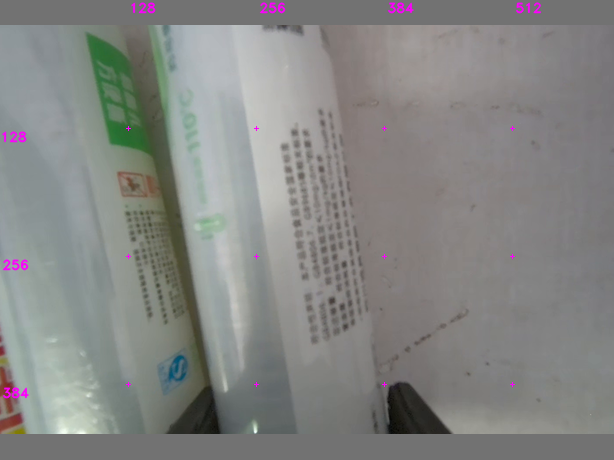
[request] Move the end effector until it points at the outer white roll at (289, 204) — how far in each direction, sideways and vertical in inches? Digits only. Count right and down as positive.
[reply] -0.2, -2.5
